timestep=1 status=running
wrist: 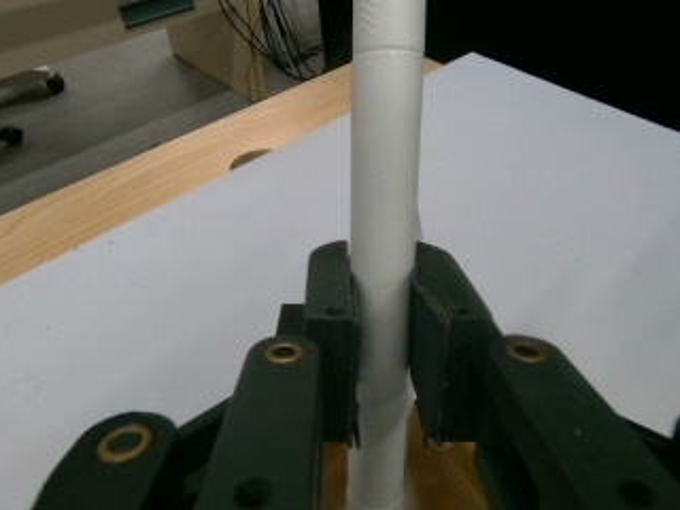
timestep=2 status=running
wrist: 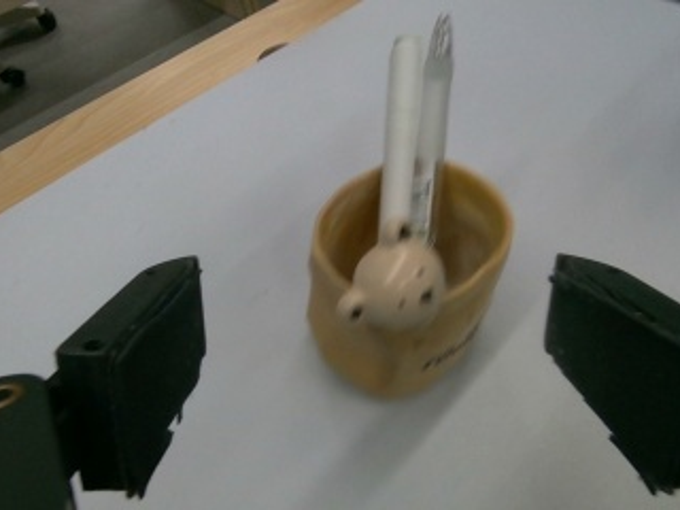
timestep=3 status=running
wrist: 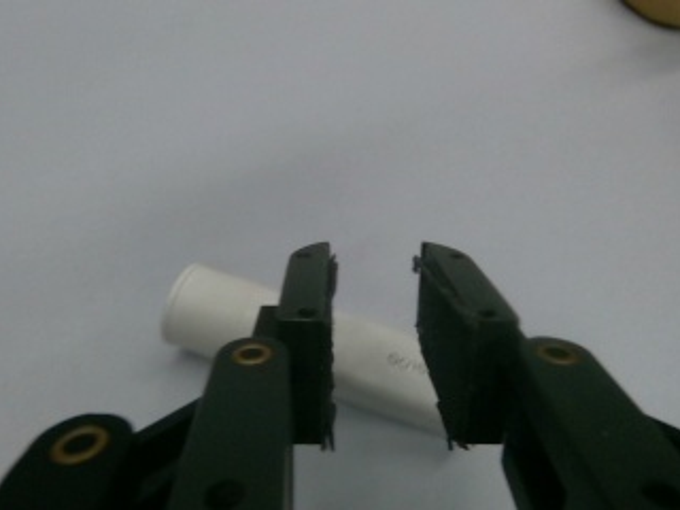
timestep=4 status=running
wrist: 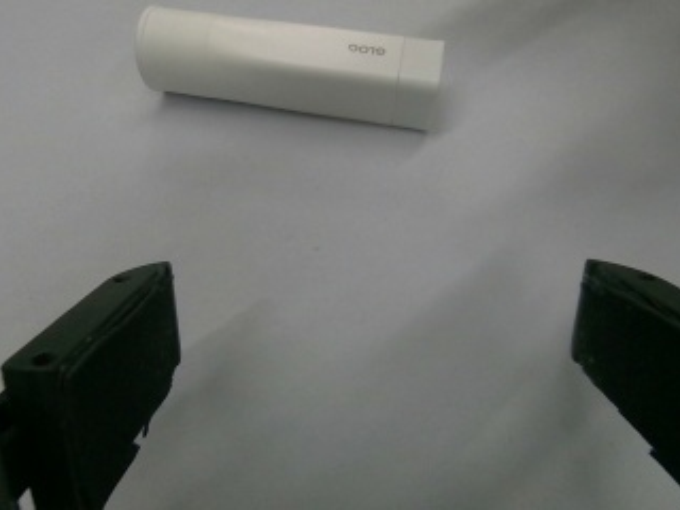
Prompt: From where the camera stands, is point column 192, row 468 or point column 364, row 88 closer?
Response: Point column 192, row 468

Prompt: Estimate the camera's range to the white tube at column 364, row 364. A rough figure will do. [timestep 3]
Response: 13 cm

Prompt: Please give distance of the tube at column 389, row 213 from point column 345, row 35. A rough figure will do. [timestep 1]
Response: 137 cm

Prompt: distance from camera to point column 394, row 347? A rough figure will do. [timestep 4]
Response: 11 cm

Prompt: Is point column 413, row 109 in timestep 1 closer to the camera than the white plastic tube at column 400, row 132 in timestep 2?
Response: Yes

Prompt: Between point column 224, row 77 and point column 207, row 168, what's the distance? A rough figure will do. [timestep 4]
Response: 3 cm

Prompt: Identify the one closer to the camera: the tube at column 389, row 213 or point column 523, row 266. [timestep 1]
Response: The tube at column 389, row 213

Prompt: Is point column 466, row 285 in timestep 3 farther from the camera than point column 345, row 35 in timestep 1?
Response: No

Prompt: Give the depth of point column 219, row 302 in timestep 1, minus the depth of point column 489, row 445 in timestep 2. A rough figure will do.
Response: 5 cm

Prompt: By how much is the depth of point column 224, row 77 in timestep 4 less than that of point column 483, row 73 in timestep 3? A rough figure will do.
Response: 8 cm

